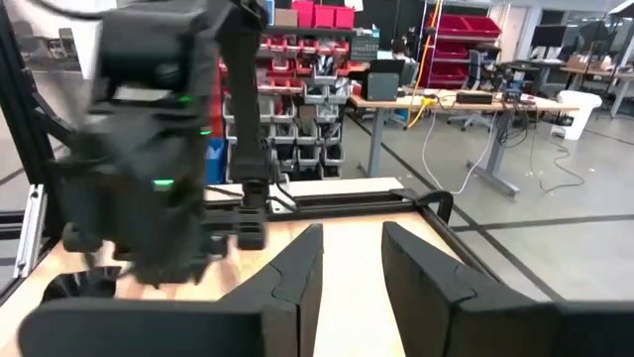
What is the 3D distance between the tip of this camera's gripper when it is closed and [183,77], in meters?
0.18

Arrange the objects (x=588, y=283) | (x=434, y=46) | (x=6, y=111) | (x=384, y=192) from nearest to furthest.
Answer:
(x=6, y=111) → (x=384, y=192) → (x=588, y=283) → (x=434, y=46)

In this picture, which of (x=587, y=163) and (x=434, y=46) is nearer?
(x=587, y=163)

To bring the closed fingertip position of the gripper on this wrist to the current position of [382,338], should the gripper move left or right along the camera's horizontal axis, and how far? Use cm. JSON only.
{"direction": "right", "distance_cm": 7.6}

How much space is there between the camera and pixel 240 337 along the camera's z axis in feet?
0.12

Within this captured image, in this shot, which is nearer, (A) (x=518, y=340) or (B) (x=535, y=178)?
(A) (x=518, y=340)

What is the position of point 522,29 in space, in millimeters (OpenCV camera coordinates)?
(3187, -2361, 4965)

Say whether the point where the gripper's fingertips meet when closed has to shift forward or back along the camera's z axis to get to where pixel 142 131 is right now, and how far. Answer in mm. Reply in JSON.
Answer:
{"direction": "forward", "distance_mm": 84}

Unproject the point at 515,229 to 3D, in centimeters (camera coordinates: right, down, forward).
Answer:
(140.5, 34.7, 227.2)

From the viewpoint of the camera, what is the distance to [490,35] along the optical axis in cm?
468.7

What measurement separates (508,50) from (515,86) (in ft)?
9.62

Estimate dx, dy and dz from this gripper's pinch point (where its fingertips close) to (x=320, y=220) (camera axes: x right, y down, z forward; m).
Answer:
(-0.006, 0.066, 0.575)

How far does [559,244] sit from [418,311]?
8.568 ft

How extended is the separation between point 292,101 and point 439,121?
11.085 feet

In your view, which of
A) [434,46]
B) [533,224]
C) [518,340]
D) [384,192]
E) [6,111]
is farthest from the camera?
[434,46]

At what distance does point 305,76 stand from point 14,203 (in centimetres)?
229.8

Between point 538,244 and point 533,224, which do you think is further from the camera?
point 533,224

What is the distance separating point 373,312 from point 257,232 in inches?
9.40

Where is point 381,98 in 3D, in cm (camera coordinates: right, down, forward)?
(44.9, -57.8, 226.5)

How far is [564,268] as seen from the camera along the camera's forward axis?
189.7cm

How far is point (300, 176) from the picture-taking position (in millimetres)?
2428

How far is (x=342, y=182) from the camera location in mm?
843

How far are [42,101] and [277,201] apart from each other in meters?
0.44

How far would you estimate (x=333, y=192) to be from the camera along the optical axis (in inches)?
30.97

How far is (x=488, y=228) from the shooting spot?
7.446 ft

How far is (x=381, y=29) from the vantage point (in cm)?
465.9

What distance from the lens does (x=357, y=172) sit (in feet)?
9.85
